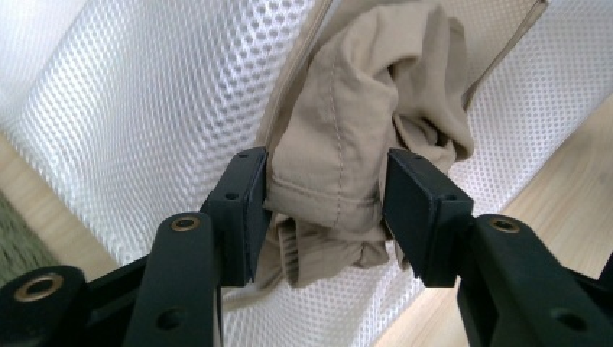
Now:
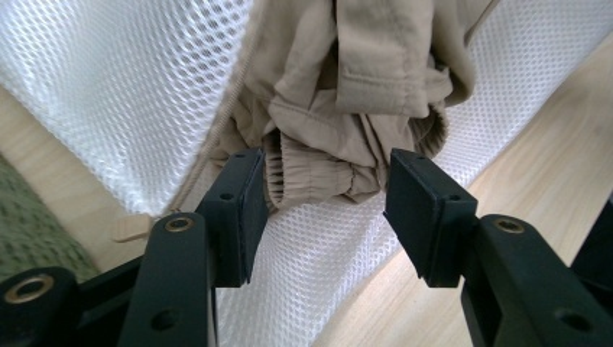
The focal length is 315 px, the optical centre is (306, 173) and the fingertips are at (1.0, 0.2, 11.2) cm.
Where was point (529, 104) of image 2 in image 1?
[533, 161]
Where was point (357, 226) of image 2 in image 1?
[365, 288]
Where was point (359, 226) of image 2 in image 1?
[366, 288]
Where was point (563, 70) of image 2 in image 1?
[565, 128]
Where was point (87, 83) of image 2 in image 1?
[109, 163]
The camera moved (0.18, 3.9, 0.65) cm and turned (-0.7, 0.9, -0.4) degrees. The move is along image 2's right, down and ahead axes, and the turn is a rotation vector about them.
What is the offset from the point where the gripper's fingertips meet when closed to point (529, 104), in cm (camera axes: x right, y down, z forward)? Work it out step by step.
Same point in image 1: (533, 161)
Lens distortion: small
Corrected for the turn = (533, 161) rotated by (0.7, -0.9, 0.4) degrees = (526, 159)
Disparity in y = 159 − 104 = 55 px
Pixels from centre = 159 − 173 = -14 px
Depth = (focal length × move down − pixels from centre × move ahead) / disparity = (315 × 3.9 − (-14) × 0.65) / 55 = (1228.5 − (-9.1)) / 55 = 1237.6 / 55 = 22.5 cm
Right of the camera ≈ 16.1 cm
Down from the camera ≈ -5.0 cm
From the fingertips = (right, down, depth) − fingertips = (16.1, -5.0, 22.5) − (1.0, 0.2, 11.2) = (15.1, -5.2, 11.3) cm
Between the fingers? no
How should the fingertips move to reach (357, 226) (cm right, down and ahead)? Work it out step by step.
Same point in image 1: (365, 288)
Lens distortion: small
Corrected for the turn = (365, 288) rotated by (0.7, -0.9, 0.4) degrees = (359, 284)
Disparity in y = 284 − 226 = 58 px
Pixels from centre = 284 − 173 = 111 px
Depth = (focal length × move down − pixels from centre × move ahead) / disparity = (315 × 3.9 − 111 × 0.65) / 58 = (1228.5 − 72.15) / 58 = 1156.35 / 58 = 19.9 cm
Right of the camera = (x − centre x) × depth / focal length = (357 − 306) × 19.9 / 315 = 3.2 cm
Down from the camera = (y − centre y) × depth / focal length = (226 − 173) × 19.9 / 315 = 3.3 cm
From the fingertips = (right, down, depth) − fingertips = (3.2, 3.3, 19.9) − (1.0, 0.2, 11.2) = (2.2, 3.1, 8.7) cm
Between the fingers? no
